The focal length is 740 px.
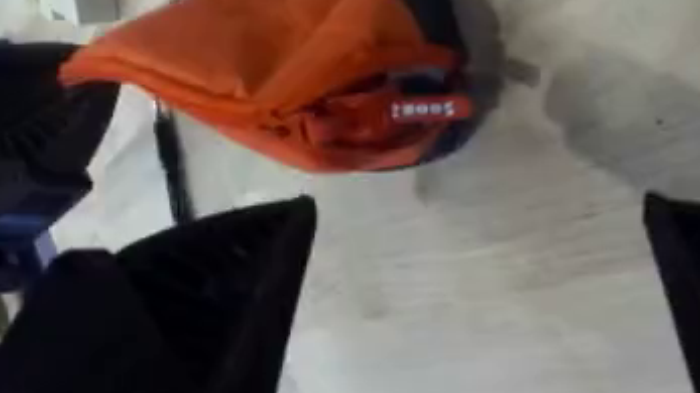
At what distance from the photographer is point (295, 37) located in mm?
264

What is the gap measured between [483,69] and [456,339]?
0.427 ft

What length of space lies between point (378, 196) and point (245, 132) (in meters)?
0.111

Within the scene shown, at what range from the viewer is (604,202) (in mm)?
241

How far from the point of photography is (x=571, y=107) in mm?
241

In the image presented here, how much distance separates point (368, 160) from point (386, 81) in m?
0.027

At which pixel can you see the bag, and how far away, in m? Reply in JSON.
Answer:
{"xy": [299, 67], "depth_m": 0.247}

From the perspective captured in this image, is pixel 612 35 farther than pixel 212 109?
No

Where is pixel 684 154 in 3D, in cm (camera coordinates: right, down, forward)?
(10.0, -1.2, 20.9)

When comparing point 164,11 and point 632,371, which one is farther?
point 164,11

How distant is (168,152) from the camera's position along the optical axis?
56.5 centimetres

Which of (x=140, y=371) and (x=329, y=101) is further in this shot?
(x=329, y=101)

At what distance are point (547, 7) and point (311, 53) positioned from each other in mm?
80

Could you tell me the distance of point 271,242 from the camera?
0.550 ft

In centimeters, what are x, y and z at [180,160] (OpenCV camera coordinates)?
(-12.0, -2.7, 55.9)

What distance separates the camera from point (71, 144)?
384mm

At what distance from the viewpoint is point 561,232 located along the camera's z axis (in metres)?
0.261

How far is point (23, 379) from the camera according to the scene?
12.6cm
